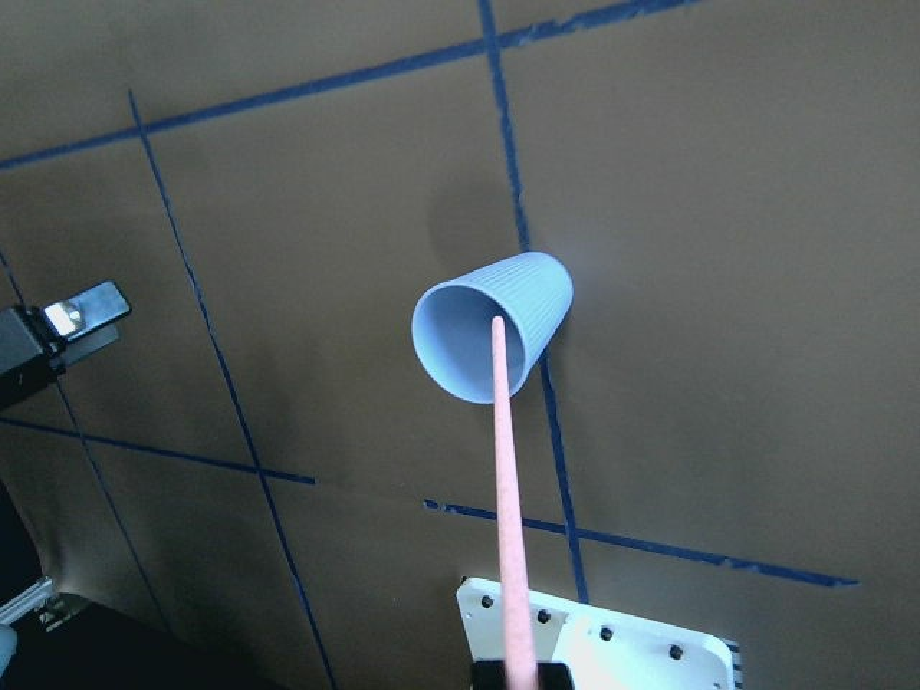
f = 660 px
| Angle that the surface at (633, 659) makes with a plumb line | 70° |
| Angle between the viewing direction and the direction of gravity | 40° |
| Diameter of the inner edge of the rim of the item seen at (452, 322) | 3 inches |
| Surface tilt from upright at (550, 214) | 90° |
